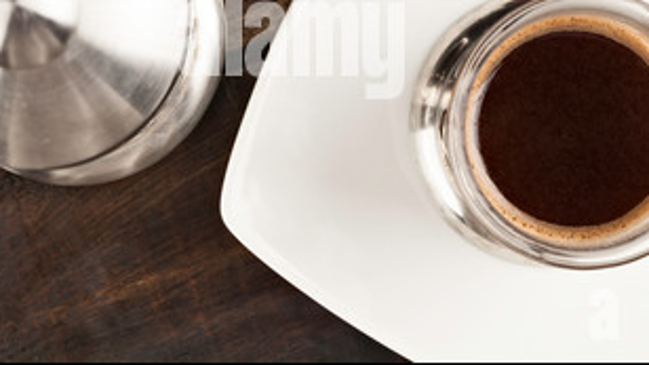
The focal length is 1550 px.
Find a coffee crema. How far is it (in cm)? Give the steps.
Location: (576, 129)
Edges: (576, 241), (578, 15)
Span in the image = sqrt((578 - 576)^2 + (241 - 15)^2) = 226 px
Real span: about 5.8 cm
Distance from the camera = focal length * real span / span in the image = 1550 * 5.8 / 226 = 39.8 cm
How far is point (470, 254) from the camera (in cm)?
41.3
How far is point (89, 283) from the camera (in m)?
0.435
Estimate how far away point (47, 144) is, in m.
0.363
